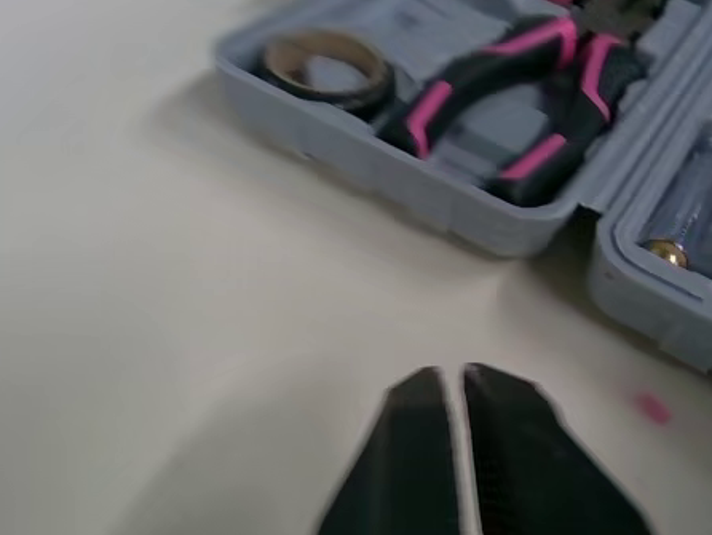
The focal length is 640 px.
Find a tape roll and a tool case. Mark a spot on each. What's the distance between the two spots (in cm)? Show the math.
Tape roll: at (289, 53), depth ~ 19.5 cm
Tool case: at (388, 0), depth ~ 23.0 cm
Offset in the image plane ~ 4.6 cm
Depth offset = 23.0 - 19.5 = 3.5 cm
Straight-line distance = sqrt(offset in the image plane**2 + depth offset**2) = sqrt(4.6**2 + 3.5**2) = 5.8 cm
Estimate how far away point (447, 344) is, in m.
0.153
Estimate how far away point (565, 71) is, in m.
0.218
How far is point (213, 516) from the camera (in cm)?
12.4
